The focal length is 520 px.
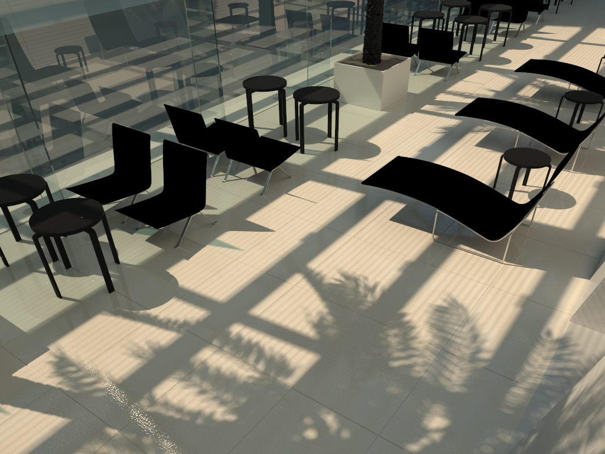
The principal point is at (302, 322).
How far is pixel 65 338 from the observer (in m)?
4.77

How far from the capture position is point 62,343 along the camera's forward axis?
4722 mm

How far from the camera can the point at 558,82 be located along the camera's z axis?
10.1 meters

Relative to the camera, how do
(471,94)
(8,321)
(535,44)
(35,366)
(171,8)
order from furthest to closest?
(535,44)
(471,94)
(171,8)
(8,321)
(35,366)

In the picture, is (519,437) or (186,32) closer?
(519,437)

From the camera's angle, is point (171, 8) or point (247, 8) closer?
point (171, 8)

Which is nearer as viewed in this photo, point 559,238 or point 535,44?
point 559,238

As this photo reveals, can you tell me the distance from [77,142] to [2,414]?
3874 millimetres

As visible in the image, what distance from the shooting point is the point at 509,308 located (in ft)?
16.4

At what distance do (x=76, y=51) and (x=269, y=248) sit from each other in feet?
10.8

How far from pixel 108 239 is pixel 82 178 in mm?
1835

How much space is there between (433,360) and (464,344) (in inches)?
14.9

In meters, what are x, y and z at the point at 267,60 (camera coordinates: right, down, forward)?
(-0.59, -4.46, 8.74)

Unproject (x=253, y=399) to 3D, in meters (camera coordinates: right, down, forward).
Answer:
(-0.40, 0.63, 4.19)

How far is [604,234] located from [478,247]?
152 centimetres

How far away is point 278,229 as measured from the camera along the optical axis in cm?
615

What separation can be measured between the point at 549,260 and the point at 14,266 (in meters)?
5.84

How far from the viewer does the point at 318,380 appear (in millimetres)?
4334

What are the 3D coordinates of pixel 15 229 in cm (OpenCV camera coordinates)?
(-333, -109, 596)

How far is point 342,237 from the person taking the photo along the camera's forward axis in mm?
5998

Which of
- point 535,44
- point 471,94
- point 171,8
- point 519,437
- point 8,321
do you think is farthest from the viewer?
point 535,44

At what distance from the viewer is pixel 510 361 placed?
4.46 metres

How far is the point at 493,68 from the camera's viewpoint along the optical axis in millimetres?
10833
